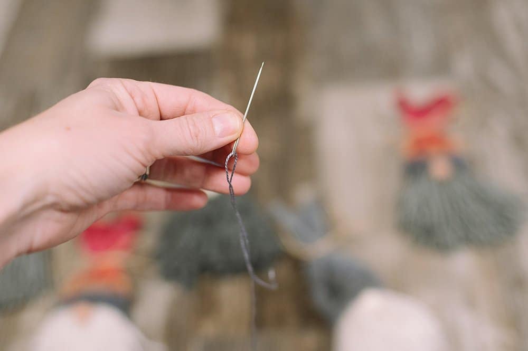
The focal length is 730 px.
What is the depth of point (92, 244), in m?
0.579
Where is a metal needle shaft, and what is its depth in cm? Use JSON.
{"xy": [248, 106], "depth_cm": 41.5}
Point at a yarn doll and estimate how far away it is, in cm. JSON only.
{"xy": [446, 185], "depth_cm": 59.9}
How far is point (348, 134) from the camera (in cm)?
68.5
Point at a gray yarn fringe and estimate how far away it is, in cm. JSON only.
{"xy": [215, 242], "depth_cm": 58.2}
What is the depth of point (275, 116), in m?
0.702
